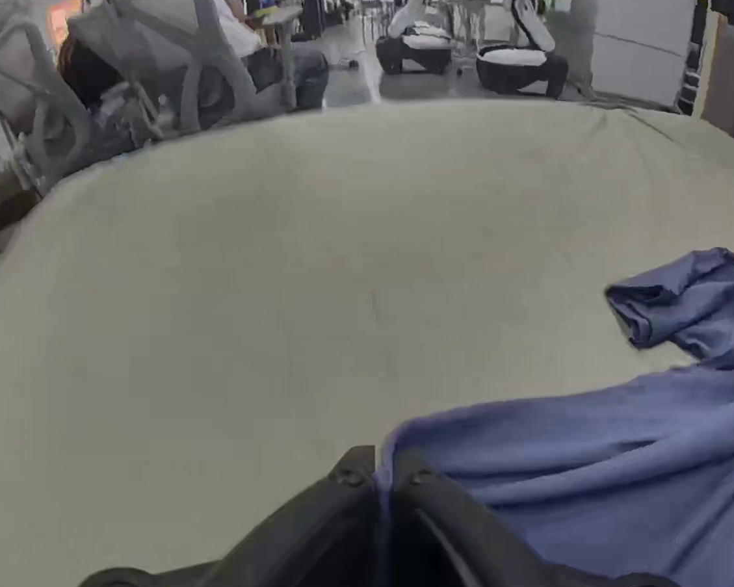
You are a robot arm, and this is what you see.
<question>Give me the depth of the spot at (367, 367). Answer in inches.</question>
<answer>11.4 in</answer>
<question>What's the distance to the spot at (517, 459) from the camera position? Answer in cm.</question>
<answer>17.7 cm</answer>
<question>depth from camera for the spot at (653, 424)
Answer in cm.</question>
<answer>18.3 cm</answer>
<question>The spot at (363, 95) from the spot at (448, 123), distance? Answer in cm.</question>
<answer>232.3 cm</answer>
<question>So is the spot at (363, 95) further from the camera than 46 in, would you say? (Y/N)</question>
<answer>Y</answer>
